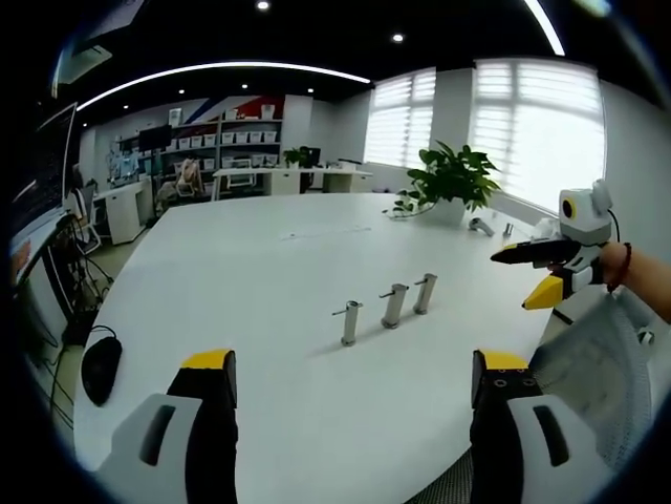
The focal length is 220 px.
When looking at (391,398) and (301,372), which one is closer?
(391,398)

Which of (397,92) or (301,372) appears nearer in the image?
(301,372)

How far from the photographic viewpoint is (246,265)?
1.378ft

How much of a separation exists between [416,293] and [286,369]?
0.869ft

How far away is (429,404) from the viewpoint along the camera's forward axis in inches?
7.44

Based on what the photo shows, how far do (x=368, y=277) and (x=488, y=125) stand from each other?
108.08 inches

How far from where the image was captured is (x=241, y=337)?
250mm

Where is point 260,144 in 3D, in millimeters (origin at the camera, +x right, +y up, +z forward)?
(-2055, 2553, 4307)

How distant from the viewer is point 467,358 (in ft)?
0.819

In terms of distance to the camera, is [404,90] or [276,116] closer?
[404,90]

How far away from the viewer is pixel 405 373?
230 millimetres

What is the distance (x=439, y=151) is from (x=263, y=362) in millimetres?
954

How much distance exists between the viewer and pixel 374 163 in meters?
3.971

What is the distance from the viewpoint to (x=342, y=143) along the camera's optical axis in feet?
16.048

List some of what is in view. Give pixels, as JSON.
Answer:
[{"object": "black mouse", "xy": [103, 369]}]

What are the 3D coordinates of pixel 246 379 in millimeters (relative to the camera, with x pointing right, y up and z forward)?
(-113, -134, 196)

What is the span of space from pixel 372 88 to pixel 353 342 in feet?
16.516

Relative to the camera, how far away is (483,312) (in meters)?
0.347
